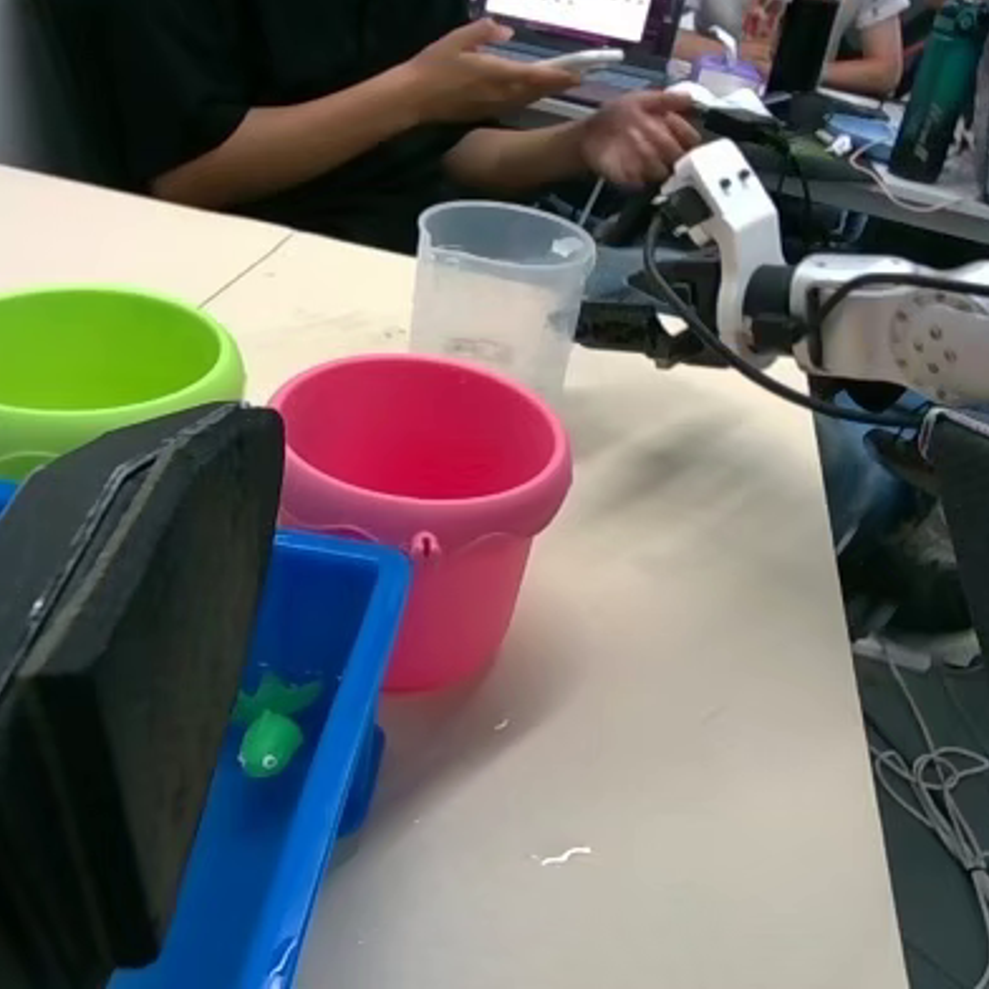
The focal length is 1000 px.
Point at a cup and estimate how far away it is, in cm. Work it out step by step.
Pixel: (505, 268)
Edge pixels: (417, 273), (576, 313)
Span in pixels = sqrt((576 - 417)^2 + (313 - 273)^2) = 164 px
Physical span: about 8.5 cm
Depth = focal length * physical span / span in pixels = 1000 * 8.5 / 164 = 51.8 cm
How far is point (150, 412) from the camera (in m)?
0.344
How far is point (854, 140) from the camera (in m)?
1.265
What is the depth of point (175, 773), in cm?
6.8
